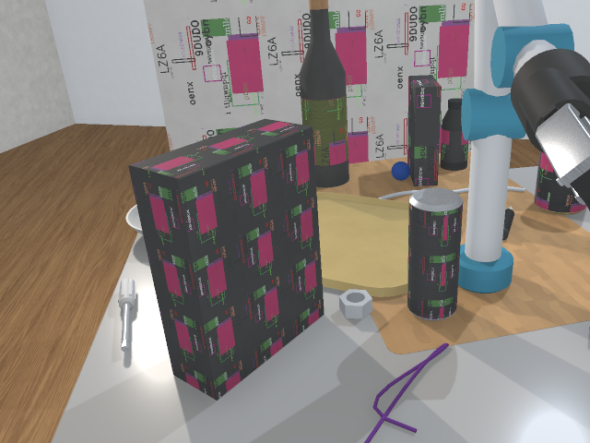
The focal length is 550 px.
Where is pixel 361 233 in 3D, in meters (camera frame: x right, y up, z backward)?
(0.094, -0.016, -0.770)

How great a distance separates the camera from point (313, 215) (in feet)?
1.799

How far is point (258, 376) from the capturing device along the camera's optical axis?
1.719 feet

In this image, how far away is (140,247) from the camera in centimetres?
78.9

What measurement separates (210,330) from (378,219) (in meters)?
0.399

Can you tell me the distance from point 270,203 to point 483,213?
0.802 ft

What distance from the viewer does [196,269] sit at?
444 millimetres

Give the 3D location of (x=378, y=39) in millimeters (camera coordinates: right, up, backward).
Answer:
(179, 390, -1172)

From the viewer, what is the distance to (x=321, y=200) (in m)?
0.885

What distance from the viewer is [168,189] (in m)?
0.422

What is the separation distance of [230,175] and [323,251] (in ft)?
0.999

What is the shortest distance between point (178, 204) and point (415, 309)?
0.944 feet

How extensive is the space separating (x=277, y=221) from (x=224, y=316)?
97mm

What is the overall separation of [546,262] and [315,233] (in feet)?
1.022

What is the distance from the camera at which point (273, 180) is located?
490 mm

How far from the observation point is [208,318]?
46.7 centimetres

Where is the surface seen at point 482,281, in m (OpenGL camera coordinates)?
(0.210, -0.068, -0.605)

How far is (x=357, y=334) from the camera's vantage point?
568mm
